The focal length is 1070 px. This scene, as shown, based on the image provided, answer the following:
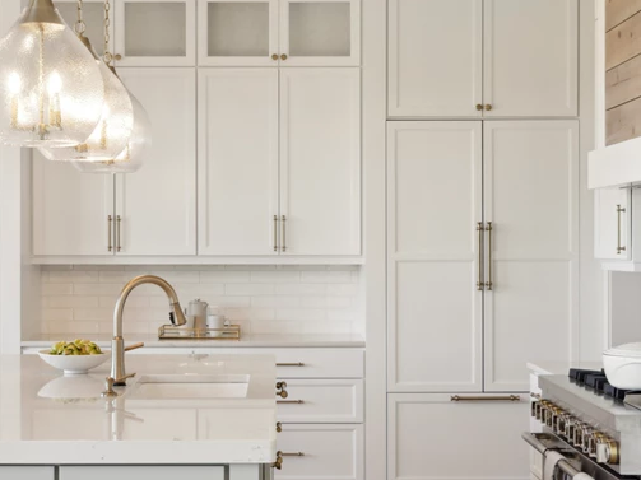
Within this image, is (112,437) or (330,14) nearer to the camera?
(112,437)

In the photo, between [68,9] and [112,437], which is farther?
[68,9]

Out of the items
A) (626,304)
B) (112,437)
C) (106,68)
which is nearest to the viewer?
(112,437)

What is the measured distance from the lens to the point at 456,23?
5574 millimetres

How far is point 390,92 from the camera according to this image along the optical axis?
555 centimetres

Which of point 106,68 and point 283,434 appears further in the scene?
point 283,434

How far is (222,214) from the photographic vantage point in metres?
5.68

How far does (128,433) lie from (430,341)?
10.7 feet

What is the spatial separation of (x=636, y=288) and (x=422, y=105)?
1439 mm

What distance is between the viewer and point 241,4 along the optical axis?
573cm

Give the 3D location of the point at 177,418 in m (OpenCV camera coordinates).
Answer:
(-0.35, 0.44, 2.60)

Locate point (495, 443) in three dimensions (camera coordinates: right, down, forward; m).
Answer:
(0.89, 1.05, 5.51)

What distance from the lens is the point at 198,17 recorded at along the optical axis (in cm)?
570

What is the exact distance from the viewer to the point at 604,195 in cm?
421

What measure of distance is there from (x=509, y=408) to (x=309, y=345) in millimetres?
1075

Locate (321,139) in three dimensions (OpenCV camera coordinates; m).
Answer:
(0.00, -0.53, 5.68)

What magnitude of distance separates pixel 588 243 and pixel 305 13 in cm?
192

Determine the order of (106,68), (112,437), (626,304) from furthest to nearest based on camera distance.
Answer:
1. (626,304)
2. (106,68)
3. (112,437)

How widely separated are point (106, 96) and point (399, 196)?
2.62m

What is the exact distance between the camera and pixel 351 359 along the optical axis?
548 cm

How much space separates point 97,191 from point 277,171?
37.8 inches

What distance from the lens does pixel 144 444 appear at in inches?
91.4

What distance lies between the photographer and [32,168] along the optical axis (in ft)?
18.6
